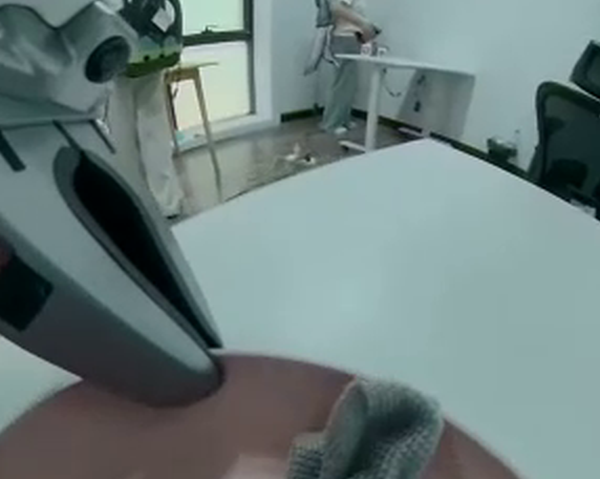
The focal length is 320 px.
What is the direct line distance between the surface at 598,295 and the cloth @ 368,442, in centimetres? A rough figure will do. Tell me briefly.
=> The actual distance between the surface at 598,295 and the cloth @ 368,442 is close to 26 cm.
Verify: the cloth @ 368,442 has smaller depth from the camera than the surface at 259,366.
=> Yep.
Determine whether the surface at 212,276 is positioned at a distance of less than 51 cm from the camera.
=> Yep.
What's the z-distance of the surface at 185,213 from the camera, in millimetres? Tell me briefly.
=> The distance from the camera to the surface at 185,213 is 1931 mm.
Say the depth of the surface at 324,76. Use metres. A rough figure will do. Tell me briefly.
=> The surface at 324,76 sits 3.39 m from the camera.
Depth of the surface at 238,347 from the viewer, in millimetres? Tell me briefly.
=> The surface at 238,347 sits 166 mm from the camera.
